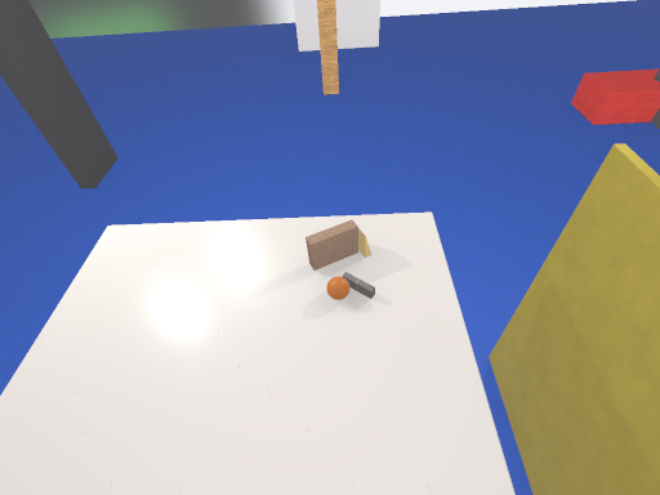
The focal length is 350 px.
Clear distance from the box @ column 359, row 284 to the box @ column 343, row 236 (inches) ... 1.8
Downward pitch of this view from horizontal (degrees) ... 47
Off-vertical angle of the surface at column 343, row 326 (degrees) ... 90
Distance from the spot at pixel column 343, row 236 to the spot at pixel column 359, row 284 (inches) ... 3.6
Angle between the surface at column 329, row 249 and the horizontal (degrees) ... 90
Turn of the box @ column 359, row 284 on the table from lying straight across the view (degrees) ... 37
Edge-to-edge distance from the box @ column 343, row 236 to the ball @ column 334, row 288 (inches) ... 2.0
